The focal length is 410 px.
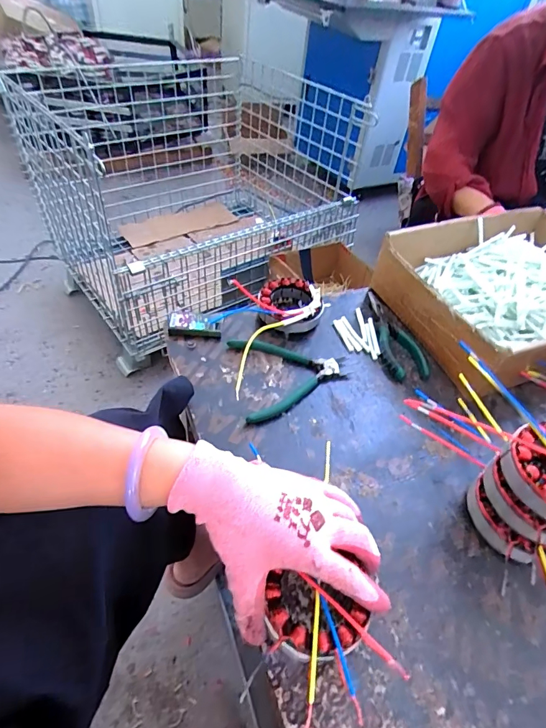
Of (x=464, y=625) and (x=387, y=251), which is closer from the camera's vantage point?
(x=464, y=625)

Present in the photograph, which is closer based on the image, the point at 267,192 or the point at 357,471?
the point at 357,471

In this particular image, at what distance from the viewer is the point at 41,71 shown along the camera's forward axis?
6.847 ft

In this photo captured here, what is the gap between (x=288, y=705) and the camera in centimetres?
29.1

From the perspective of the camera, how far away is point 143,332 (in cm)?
108.5

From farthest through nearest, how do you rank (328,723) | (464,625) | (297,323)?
(297,323) > (464,625) > (328,723)

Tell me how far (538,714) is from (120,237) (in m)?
1.514

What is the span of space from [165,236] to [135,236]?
11.1cm

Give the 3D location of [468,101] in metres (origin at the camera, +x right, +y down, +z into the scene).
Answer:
(0.394, -0.530, 0.828)

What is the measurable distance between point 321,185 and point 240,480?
128.2 centimetres

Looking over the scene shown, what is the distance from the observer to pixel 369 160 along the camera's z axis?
6.137 ft

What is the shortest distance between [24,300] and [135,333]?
59.1 centimetres

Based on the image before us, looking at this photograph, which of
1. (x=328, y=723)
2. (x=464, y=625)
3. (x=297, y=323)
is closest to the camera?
(x=328, y=723)

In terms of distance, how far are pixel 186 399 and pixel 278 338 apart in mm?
155

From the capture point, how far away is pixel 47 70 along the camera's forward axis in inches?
80.28

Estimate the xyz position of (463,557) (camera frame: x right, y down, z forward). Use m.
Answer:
(0.175, 0.178, 0.377)

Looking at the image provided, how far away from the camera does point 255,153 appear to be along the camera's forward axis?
166.5 cm

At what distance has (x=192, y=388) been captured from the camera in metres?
0.449

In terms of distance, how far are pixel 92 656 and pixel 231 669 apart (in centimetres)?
53.6

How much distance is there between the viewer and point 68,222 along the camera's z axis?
4.004 ft

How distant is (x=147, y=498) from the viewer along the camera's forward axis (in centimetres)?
29.8

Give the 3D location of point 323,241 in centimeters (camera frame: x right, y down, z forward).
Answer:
(15.4, -37.6, 126.3)

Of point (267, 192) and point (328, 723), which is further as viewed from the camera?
point (267, 192)
